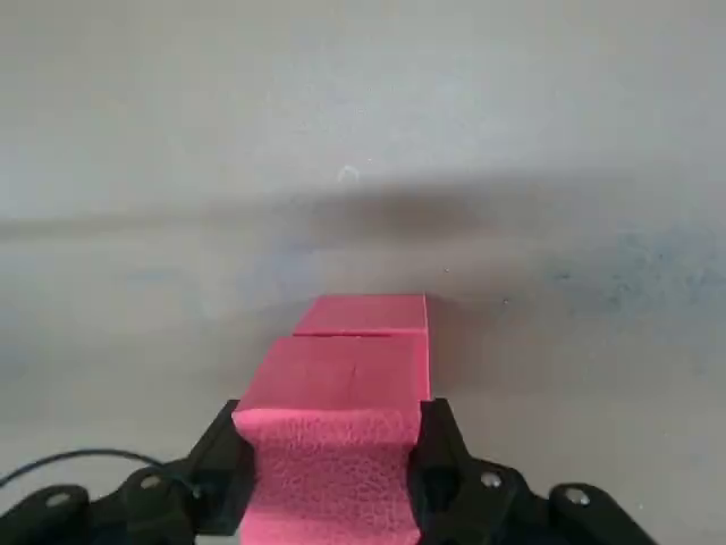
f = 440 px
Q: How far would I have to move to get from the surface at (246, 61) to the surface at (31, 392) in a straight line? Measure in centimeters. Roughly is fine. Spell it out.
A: Twenty-six centimetres.
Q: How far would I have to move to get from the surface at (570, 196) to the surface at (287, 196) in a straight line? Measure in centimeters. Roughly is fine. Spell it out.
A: Fifteen centimetres.
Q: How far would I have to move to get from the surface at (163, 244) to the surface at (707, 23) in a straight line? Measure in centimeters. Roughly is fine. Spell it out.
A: Thirty-one centimetres.
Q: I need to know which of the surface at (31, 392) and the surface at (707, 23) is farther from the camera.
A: The surface at (31, 392).
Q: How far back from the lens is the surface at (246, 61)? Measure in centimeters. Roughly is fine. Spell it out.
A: Twenty-three centimetres.
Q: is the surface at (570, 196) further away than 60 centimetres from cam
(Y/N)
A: N.
